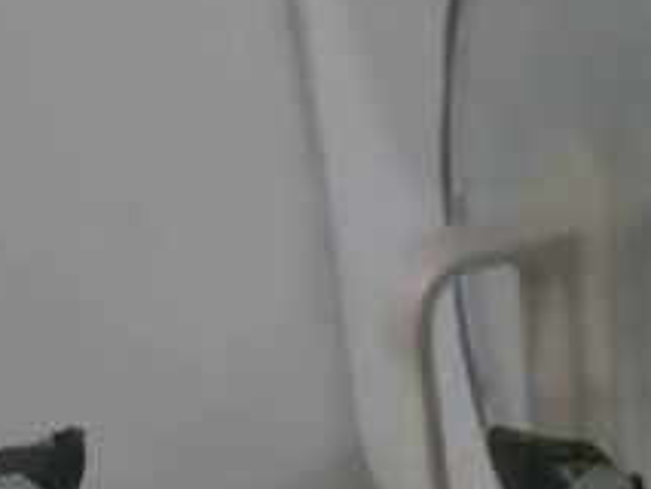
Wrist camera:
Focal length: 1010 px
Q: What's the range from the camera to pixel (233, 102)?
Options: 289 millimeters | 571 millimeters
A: 571 millimeters
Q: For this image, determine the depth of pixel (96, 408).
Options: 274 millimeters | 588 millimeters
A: 588 millimeters
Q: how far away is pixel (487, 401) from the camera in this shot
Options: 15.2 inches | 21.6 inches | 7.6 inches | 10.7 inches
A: 15.2 inches
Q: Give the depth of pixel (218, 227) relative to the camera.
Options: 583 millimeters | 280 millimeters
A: 583 millimeters
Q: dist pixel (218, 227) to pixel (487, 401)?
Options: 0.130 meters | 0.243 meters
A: 0.243 meters
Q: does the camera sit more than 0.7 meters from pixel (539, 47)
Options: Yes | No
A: No
